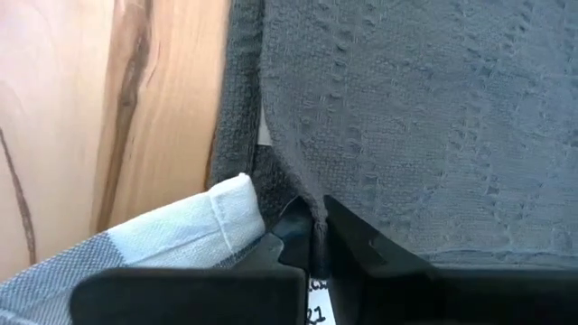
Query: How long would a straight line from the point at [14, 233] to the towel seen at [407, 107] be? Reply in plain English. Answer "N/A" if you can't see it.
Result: Straight-line distance, the point at [14, 233] to the towel seen at [407, 107]: 15.5cm.
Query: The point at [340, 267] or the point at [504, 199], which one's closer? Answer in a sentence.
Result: Between the point at [504, 199] and the point at [340, 267], the one closer to the camera is the point at [340, 267].
